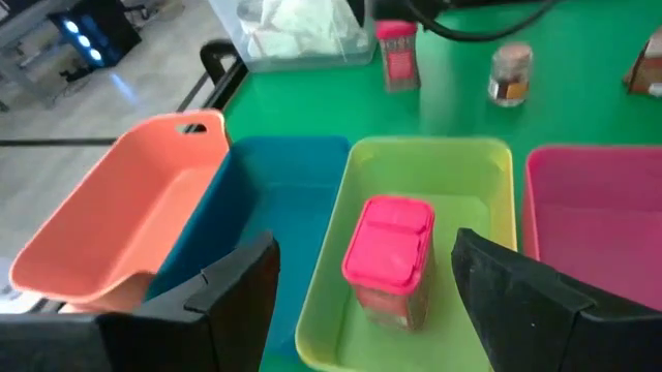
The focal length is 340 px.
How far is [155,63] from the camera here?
10.870 ft

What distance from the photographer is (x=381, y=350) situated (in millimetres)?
259

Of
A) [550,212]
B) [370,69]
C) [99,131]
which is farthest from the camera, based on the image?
[99,131]

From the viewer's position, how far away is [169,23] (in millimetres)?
3960

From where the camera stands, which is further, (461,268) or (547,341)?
(461,268)

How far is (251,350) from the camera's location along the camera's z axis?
8.0 cm

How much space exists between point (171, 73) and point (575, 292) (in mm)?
3566

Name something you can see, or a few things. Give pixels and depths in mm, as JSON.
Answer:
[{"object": "lime tray", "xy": [497, 171], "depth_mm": 296}]

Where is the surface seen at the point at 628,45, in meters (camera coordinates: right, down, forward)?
(0.385, -0.188, 0.435)

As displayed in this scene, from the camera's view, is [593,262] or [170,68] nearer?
[593,262]

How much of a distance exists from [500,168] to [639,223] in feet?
0.42

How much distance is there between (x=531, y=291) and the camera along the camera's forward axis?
0.07 metres

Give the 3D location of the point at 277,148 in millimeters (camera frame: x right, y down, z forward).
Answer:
(-62, -45, 369)

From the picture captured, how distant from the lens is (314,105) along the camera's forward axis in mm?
525

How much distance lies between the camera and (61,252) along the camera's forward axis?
321mm

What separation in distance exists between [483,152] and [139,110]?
10.284ft

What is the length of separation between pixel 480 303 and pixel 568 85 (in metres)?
0.45

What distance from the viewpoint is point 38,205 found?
220.1 centimetres
